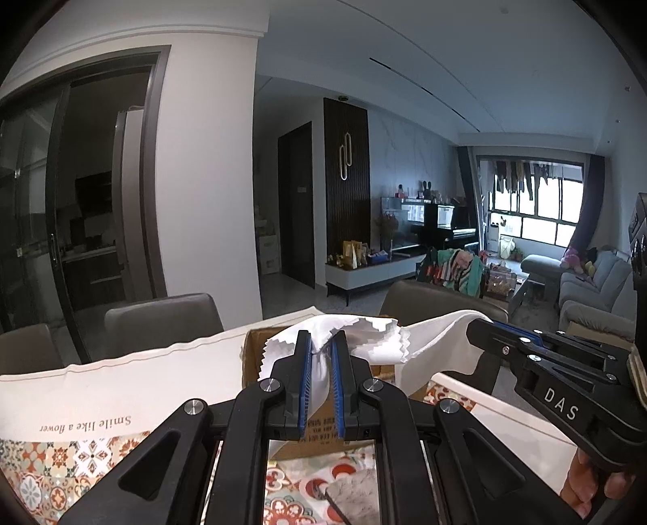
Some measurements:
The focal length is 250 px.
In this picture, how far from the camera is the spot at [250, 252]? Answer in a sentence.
The image puts the spot at [250, 252] at a depth of 1.50 m.
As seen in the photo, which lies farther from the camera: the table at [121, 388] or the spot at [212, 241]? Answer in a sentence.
Of the table at [121, 388] and the spot at [212, 241], the more distant from the viewpoint is the spot at [212, 241].
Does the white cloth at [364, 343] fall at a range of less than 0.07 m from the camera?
no
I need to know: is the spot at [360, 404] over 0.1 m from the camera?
no
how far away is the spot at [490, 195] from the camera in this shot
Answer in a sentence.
The range from the camera to the spot at [490, 195] is 4.23 m.
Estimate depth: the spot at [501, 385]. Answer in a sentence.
From the lens, the spot at [501, 385] is about 1.23 m away.
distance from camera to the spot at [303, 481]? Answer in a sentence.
The spot at [303, 481] has a depth from the camera of 0.25 m.
